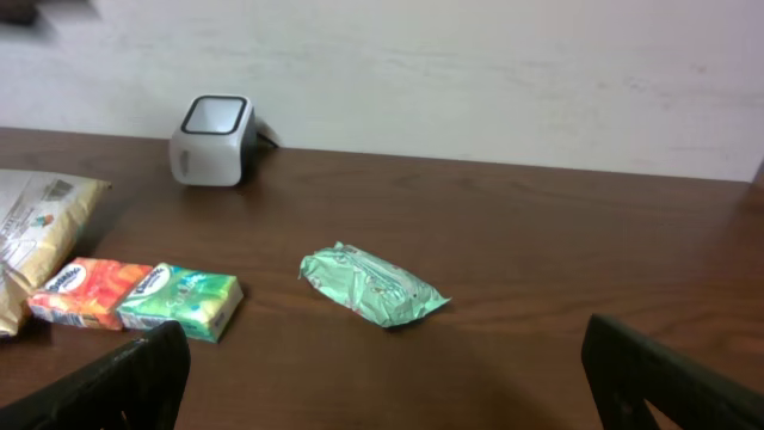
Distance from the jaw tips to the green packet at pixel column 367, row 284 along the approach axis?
Around 7.3in

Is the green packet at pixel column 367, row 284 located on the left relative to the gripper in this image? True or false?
True

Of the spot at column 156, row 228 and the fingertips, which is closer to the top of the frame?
The spot at column 156, row 228

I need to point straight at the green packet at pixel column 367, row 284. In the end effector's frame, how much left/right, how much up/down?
Left: 0.4in, then down: 4.2in

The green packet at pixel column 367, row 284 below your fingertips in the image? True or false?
False

